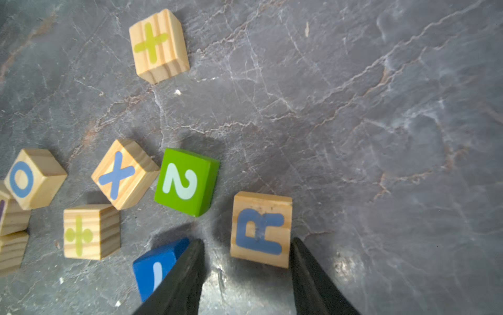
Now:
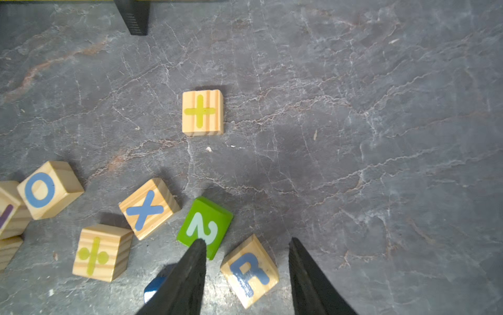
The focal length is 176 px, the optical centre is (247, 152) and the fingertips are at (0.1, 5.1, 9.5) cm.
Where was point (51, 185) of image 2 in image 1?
[29, 172]
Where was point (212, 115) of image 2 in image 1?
[165, 43]
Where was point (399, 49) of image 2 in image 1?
out of view
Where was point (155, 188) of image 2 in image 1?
[122, 147]
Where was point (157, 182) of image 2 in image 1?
[124, 142]
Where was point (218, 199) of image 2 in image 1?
[199, 147]
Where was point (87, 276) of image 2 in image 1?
[78, 257]
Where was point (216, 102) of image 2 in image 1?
[166, 25]
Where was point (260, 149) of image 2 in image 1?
[237, 73]
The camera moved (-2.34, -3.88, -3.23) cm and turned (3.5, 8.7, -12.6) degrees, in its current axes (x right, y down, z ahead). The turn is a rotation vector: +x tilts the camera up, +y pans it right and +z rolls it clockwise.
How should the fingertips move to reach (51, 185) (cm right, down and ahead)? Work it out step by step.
Same point in image 1: (29, 172)
Lens distortion: small
With the camera's turn undone = (29, 172) rotated by (-3.5, -8.7, 12.6) degrees = (-55, 126)
Parallax in x = -55 − 51 = -106 px
Pixels from centre = -55 − 247 = -302 px
Depth = (focal length × move right − pixels from centre × move ahead) / parallax = (176 × (-2.34) − (-302) × (-3.23)) / (-106) = (-411.84 − 975.46) / (-106) = -1387.3 / (-106) = 13.1 cm
Right of the camera ≈ -14.7 cm
Down from the camera ≈ 2.3 cm
From the fingertips = (right, down, depth) − fingertips = (-14.7, 2.3, 13.1) − (0.1, 5.1, 9.5) = (-14.8, -2.8, 3.6) cm
Between the fingers? no
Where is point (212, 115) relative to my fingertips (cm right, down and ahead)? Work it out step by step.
Same point in image 1: (165, 43)
Lens distortion: small
With the camera's turn undone = (165, 43) rotated by (-3.5, -8.7, 12.6) degrees = (161, 31)
Parallax in y = 31 − 115 = -84 px
Pixels from centre = 31 − 152 = -121 px
Depth = (focal length × move down − pixels from centre × move ahead) / parallax = (176 × (-3.88) − (-121) × (-3.23)) / (-84) = (-682.88 − 390.83) / (-84) = -1073.71 / (-84) = 12.8 cm
Right of the camera ≈ -2.5 cm
Down from the camera ≈ -2.5 cm
From the fingertips = (right, down, depth) − fingertips = (-2.5, -2.5, 12.8) − (0.1, 5.1, 9.5) = (-2.6, -7.6, 3.3) cm
Between the fingers? no
